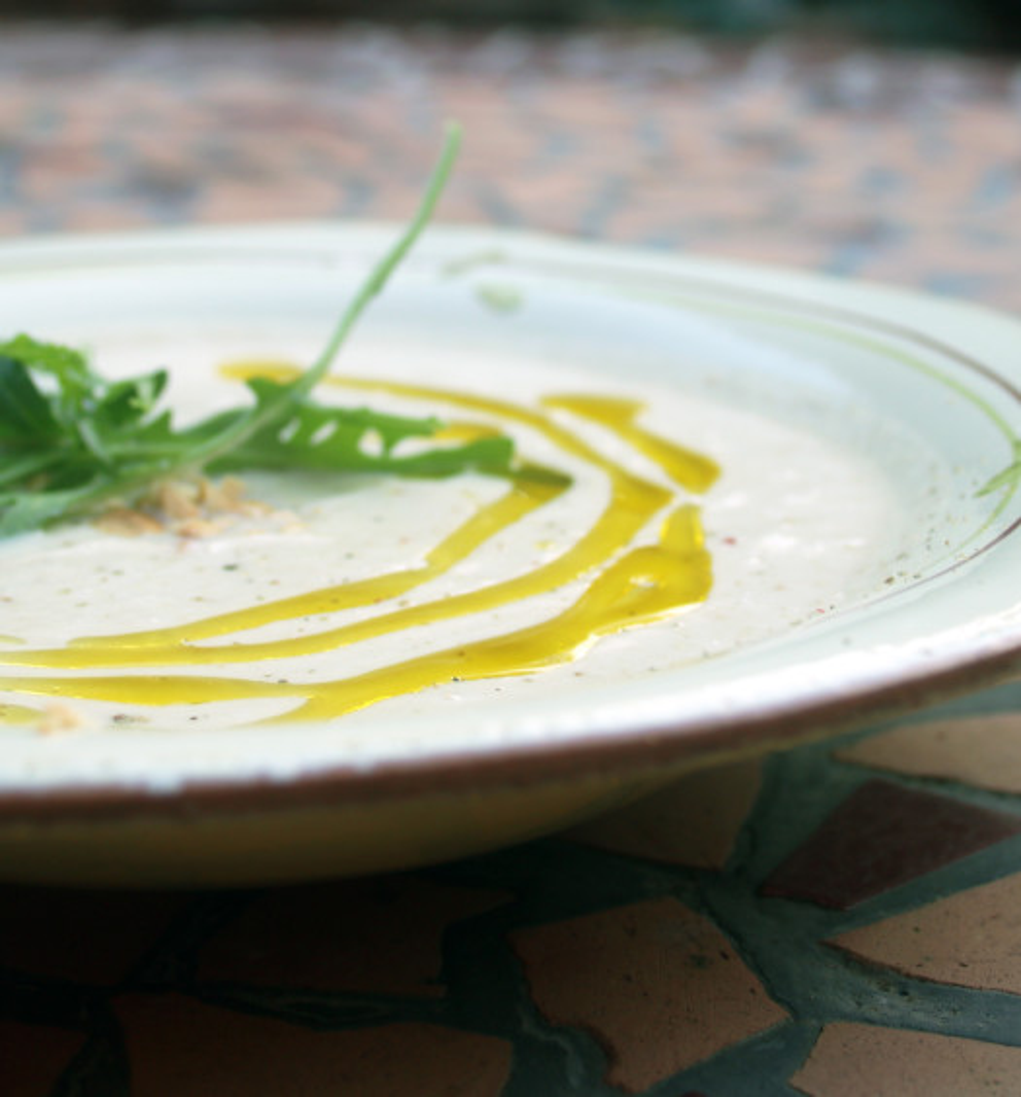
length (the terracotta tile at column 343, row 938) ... 5 centimetres
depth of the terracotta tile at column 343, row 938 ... 34 centimetres
